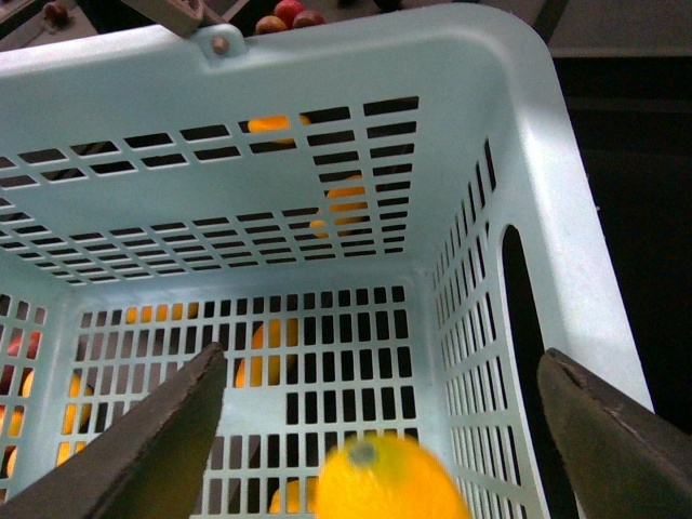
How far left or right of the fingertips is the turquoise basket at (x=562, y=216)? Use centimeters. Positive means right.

+6.1

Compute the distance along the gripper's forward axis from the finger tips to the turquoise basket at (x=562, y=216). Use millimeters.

50

